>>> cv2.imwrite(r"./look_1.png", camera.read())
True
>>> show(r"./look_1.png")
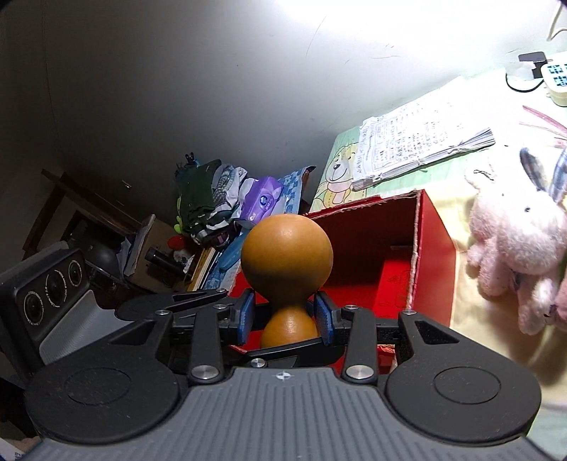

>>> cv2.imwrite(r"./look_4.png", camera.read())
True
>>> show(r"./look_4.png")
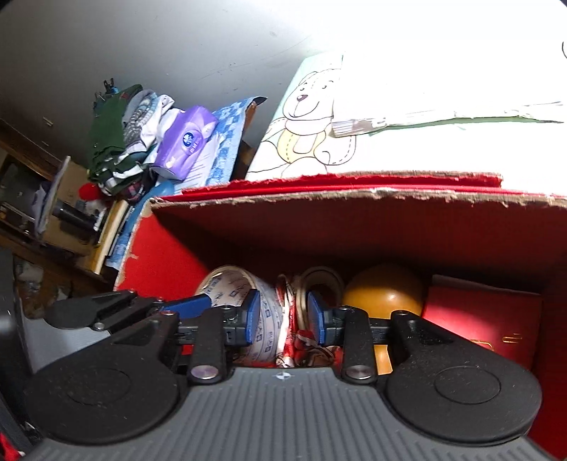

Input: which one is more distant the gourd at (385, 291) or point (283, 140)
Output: Point (283, 140).
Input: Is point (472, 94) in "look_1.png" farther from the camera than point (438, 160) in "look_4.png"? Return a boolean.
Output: True
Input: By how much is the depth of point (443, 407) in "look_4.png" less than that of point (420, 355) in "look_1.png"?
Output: 2.1 centimetres.
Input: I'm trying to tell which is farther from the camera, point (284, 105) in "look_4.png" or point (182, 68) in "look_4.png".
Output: Point (182, 68) in "look_4.png".
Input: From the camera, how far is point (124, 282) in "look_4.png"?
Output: ~19.1 centimetres.
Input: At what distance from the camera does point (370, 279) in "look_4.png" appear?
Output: ~16.1 centimetres.
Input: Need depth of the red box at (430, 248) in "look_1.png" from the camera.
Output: ~22.1 centimetres.
